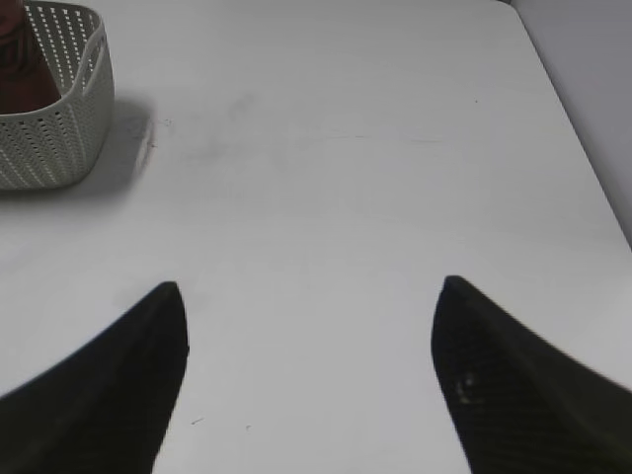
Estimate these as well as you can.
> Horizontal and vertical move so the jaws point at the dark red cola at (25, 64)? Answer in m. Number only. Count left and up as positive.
(0.197, 0.030)
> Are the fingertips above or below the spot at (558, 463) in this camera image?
above
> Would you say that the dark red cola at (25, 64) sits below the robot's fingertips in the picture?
no
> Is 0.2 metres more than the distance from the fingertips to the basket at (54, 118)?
no
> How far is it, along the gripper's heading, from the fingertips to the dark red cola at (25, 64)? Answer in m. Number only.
0.262
